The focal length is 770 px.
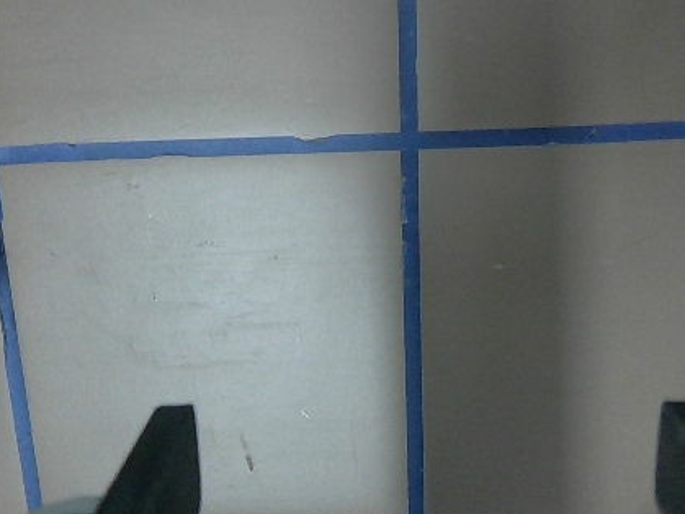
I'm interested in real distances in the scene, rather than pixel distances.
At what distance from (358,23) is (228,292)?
168mm

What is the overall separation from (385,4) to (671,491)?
1.044 feet

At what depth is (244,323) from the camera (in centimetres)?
44.9

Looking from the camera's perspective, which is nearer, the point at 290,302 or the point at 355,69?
the point at 355,69

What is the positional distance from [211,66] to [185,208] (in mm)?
80

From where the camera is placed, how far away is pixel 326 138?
1.375 feet

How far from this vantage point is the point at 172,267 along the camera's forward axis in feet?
1.45

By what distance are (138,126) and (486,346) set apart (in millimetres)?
233

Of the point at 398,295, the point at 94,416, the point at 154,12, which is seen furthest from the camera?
the point at 94,416

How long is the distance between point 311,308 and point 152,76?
0.16 metres

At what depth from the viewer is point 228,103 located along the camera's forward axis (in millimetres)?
417

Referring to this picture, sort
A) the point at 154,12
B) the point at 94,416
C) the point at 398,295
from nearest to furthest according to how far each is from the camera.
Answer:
the point at 154,12 < the point at 398,295 < the point at 94,416

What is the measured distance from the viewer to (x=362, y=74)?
409 millimetres

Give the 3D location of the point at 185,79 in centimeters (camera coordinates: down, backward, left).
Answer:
(-9.6, -41.5, 8.5)

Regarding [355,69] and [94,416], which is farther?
[94,416]

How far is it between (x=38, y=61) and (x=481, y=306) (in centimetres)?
28.0

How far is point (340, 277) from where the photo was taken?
43.9 cm

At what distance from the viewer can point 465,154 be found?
1.370 feet

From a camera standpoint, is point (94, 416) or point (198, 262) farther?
point (94, 416)

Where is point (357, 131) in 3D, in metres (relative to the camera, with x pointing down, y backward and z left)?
(-0.069, -0.417, -0.008)

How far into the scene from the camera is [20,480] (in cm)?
48.3

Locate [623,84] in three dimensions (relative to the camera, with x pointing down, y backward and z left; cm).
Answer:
(-9.3, -40.3, -15.1)

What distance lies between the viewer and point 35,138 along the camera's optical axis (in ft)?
1.40
